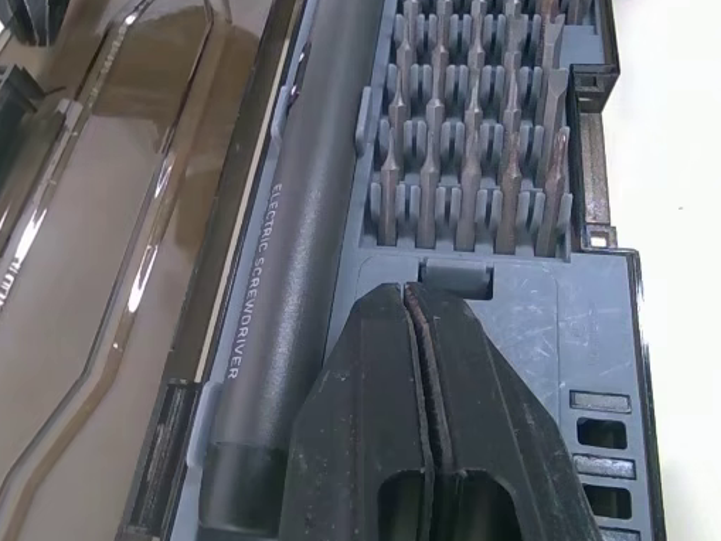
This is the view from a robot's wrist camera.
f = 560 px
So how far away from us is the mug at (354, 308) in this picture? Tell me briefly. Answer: I can't tell, because I don't see any mug.
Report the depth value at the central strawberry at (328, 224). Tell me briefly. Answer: I don't see the central strawberry anywhere in the frame.
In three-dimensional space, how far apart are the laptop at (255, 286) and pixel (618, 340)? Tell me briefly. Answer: I can't answer that: there isn't a laptop in the photo.
